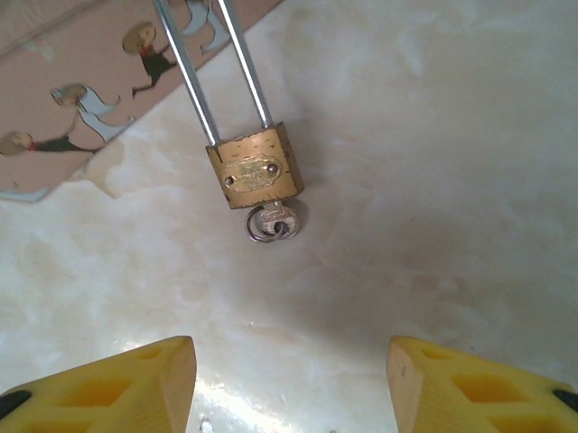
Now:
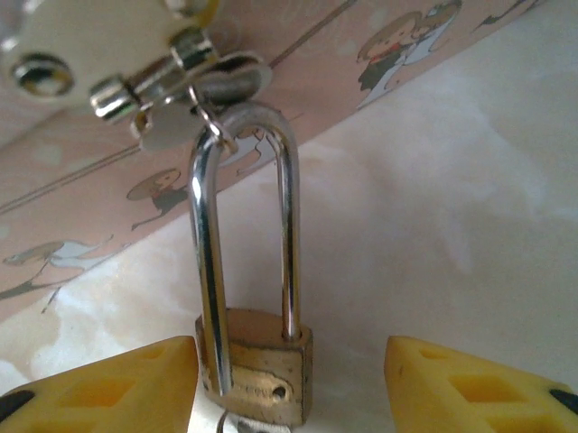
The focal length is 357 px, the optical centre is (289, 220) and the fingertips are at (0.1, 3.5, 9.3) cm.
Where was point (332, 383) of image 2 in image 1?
[320, 165]
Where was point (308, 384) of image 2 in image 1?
[291, 159]
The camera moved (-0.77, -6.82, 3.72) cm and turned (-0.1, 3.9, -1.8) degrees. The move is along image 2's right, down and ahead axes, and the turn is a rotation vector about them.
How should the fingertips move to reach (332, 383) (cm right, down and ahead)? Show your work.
Match in image 1: (320, 165)
Lens distortion: small
Corrected for the turn = (320, 165) rotated by (0.1, -3.9, 1.8) degrees = (297, 165)
Disparity in y = 165 - 383 = -218 px
Pixels from centre = 165 - 220 = -55 px
Depth = (focal length · move down - pixels from centre · move ahead) / disparity = (357 · (-6.82) - (-55) · 3.72) / (-218) = (-2434.74 - (-204.6)) / (-218) = -2230.14 / (-218) = 10.2 cm
Right of the camera = (x - centre x) · depth / focal length = (332 - 289) · 10.2 / 357 = 1.2 cm
Down from the camera = (y - centre y) · depth / focal length = (383 - 220) · 10.2 / 357 = 4.7 cm
Offset = (right, down, depth) - fingertips = (1.2, 4.7, 10.2) - (0.1, 3.5, 9.3) = (1.1, 1.2, 0.9) cm
Between the fingers? maybe
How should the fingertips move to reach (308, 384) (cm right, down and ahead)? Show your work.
Match in image 1: (291, 159)
Lens distortion: small
Corrected for the turn = (291, 159) rotated by (0.1, -3.9, 1.8) degrees = (269, 158)
Disparity in y = 158 - 384 = -226 px
Pixels from centre = 158 - 220 = -62 px
Depth = (focal length · move down - pixels from centre · move ahead) / disparity = (357 · (-6.82) - (-62) · 3.72) / (-226) = (-2434.74 - (-230.64)) / (-226) = -2204.1 / (-226) = 9.8 cm
Right of the camera = (x - centre x) · depth / focal length = (308 - 289) · 9.8 / 357 = 0.5 cm
Down from the camera = (y - centre y) · depth / focal length = (384 - 220) · 9.8 / 357 = 4.5 cm
Offset = (right, down, depth) - fingertips = (0.5, 4.5, 9.8) - (0.1, 3.5, 9.3) = (0.4, 1.0, 0.5) cm
Between the fingers? maybe
